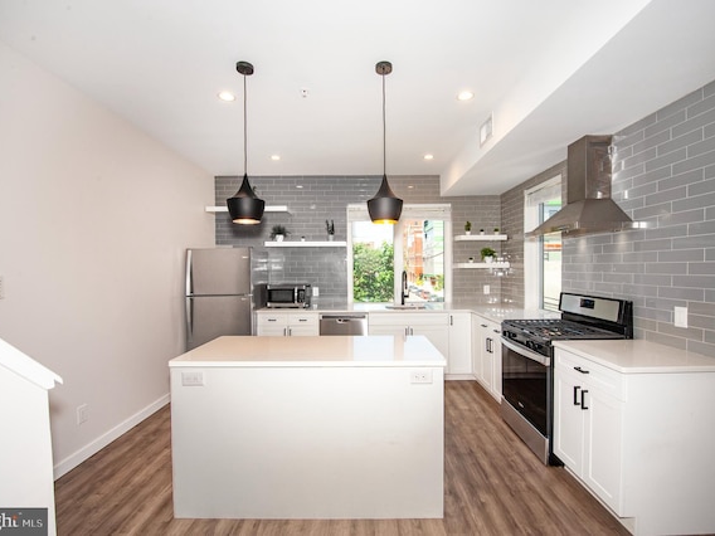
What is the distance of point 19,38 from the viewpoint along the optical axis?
2.05 meters

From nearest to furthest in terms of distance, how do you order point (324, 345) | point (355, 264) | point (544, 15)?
point (544, 15) < point (324, 345) < point (355, 264)

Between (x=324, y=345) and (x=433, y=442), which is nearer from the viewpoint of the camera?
(x=433, y=442)

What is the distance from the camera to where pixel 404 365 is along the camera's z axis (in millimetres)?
1961

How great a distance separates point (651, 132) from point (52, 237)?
13.1 feet

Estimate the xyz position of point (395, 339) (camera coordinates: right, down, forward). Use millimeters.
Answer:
(272, 498, 2511)

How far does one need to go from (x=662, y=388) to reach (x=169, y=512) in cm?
277

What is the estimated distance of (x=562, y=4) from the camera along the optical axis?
170 cm

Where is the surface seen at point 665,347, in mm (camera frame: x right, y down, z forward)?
(1879, 487, 2157)

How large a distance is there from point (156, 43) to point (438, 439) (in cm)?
273

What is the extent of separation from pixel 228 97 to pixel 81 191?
1274 millimetres

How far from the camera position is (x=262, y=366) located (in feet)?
6.51

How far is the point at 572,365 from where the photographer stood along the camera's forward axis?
2.24 m

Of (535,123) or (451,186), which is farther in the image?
(451,186)

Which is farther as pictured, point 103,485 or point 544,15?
point 103,485

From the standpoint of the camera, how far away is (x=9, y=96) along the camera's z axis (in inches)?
84.5

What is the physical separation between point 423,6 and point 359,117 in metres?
1.33

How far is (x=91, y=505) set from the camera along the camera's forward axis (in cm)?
217

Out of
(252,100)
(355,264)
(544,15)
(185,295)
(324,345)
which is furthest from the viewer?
(355,264)

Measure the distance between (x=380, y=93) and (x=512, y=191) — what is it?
8.29 feet

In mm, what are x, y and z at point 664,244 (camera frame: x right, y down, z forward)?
(1918, -146, 2211)

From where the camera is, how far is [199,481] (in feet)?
6.61

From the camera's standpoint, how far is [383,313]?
415 cm
